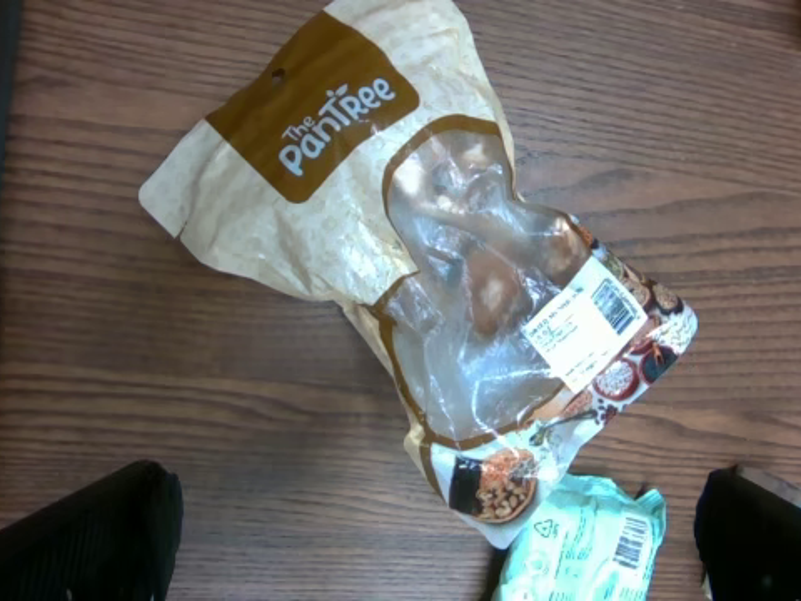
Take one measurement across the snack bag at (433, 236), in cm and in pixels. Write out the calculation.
Actual size ~ 21.0 cm
Opposite edges: (264, 72), (614, 413)
Size in pixels = sqrt((614 - 264)**2 + (413 - 72)**2) = 489 px
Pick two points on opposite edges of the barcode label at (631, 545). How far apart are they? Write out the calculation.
Actual size ~ 2.4 cm
Opposite edges: (624, 567), (640, 519)
Size in pixels = sqrt((640 - 624)**2 + (567 - 519)**2) = 51 px
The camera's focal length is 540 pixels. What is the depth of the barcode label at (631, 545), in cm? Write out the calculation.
Distance from the camera = focal length * actual size / size in pixels = 540 * 2.4 / 51 = 25.4 cm
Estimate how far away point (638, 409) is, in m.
0.28
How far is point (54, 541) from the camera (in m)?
0.07
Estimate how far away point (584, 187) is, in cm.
26.9
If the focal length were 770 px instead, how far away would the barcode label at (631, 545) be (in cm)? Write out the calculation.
Distance from the camera = focal length * actual size / size in pixels = 770 * 2.4 / 51 = 36.2 cm
